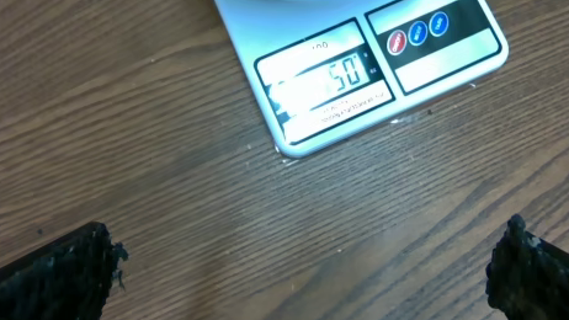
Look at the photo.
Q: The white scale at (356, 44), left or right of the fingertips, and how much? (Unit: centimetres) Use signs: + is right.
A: +2.7
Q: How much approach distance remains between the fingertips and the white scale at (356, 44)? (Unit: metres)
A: 0.159
